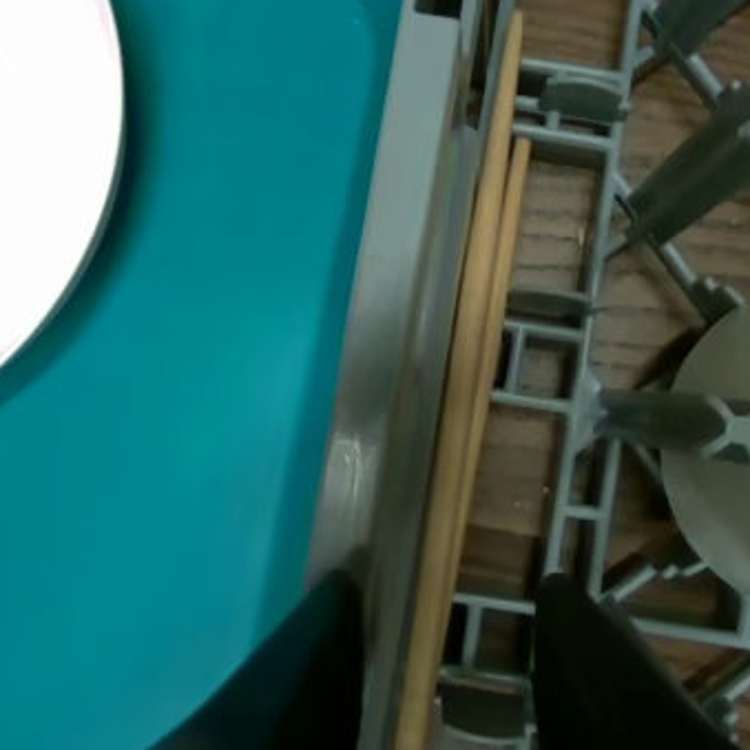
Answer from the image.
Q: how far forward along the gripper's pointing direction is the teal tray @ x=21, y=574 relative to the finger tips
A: 8.1 centimetres along the approach axis.
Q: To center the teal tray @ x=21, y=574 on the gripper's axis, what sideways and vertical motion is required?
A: Move 11.8 centimetres to the left and 6.7 centimetres down.
